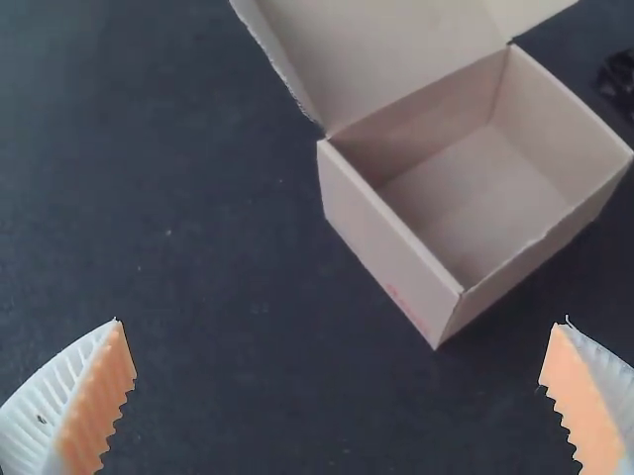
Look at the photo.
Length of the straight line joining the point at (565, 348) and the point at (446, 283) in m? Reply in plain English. Between the point at (565, 348) and the point at (446, 283), the distance is 0.161 metres.
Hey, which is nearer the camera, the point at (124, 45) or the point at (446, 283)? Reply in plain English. Between the point at (124, 45) and the point at (446, 283), the one that comes first in depth is the point at (446, 283).
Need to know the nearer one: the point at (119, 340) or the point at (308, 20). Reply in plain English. Between the point at (119, 340) and the point at (308, 20), the lens is nearest to the point at (119, 340).
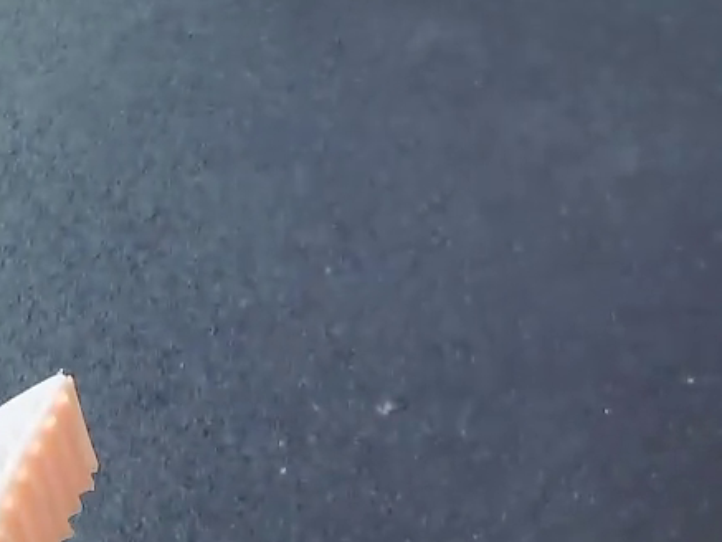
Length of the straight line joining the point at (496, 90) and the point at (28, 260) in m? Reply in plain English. Between the point at (496, 90) and the point at (28, 260), the distance is 0.174 metres.
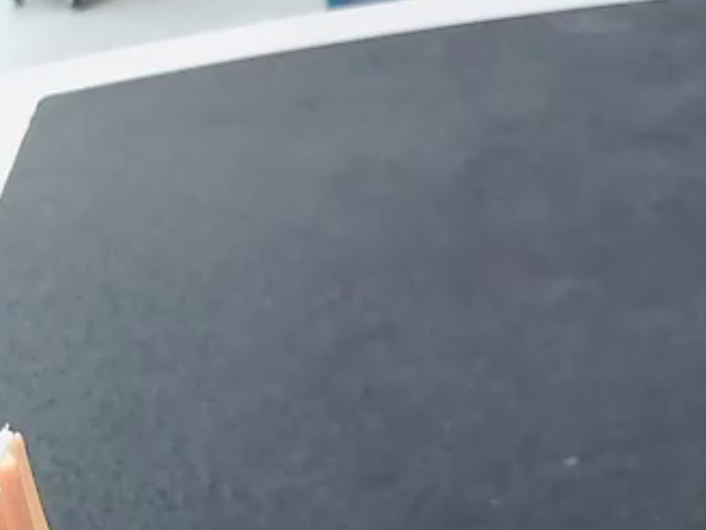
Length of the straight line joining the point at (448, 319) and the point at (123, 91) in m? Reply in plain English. Between the point at (448, 319) and the point at (123, 91), the distance is 0.483 metres.
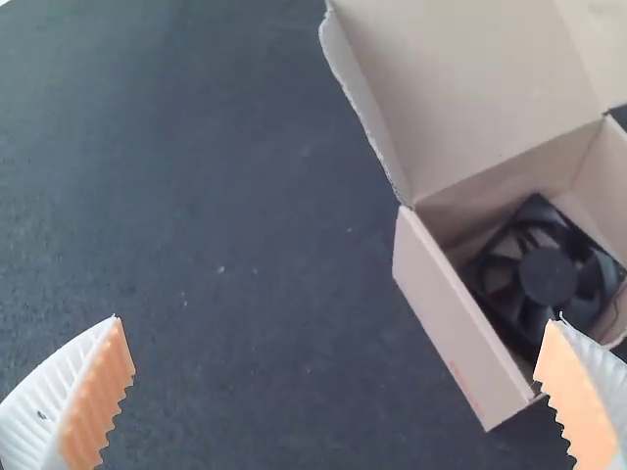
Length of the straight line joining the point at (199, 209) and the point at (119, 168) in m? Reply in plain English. Between the point at (199, 209) and the point at (119, 168), the distance is 0.092 metres.
